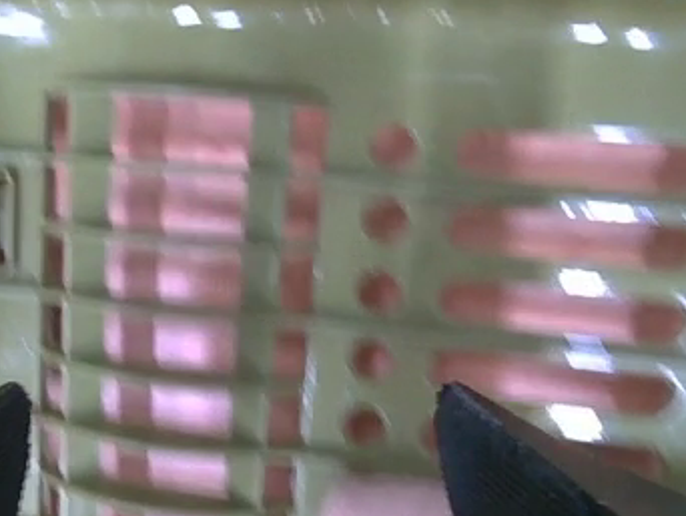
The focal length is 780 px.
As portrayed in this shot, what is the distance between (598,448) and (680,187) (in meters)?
0.057

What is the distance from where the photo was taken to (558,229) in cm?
17.0

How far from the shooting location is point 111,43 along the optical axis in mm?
171

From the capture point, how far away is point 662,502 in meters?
0.093

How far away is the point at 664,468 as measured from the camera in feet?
0.571

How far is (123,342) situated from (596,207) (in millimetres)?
109

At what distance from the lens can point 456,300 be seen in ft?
0.570

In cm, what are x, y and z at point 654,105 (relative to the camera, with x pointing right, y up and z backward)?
(6.1, 3.0, -16.5)

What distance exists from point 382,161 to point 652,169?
0.054m

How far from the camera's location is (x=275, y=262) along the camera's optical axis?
17.5 cm

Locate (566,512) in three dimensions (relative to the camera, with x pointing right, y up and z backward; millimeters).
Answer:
(27, -31, -96)

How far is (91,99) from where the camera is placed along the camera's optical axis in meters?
0.173

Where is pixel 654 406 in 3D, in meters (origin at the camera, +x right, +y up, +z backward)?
(0.066, -0.032, -0.173)

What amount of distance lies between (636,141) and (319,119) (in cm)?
6.4

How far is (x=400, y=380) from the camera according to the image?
6.96 inches

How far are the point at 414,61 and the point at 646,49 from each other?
45 mm

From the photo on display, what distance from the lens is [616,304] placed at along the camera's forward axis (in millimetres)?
171

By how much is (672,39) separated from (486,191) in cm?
4.5
